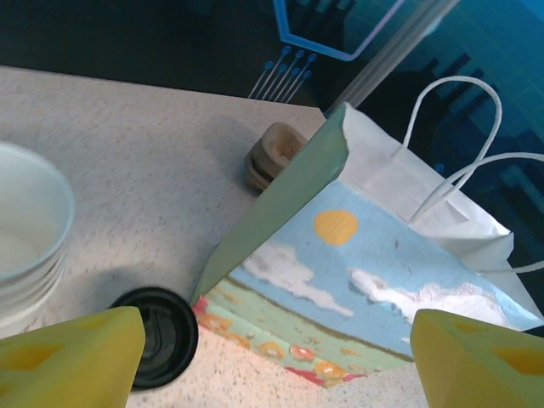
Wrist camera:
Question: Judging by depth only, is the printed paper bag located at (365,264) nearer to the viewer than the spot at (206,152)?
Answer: Yes

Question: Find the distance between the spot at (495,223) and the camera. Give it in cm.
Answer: Approx. 31.1 cm

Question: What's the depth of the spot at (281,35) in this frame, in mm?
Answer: Approx. 595 mm

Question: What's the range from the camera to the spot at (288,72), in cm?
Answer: Approx. 68.6 cm

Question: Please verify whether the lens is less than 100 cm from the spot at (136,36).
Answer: Yes

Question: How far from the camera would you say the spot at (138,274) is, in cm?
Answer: Approx. 37.6 cm

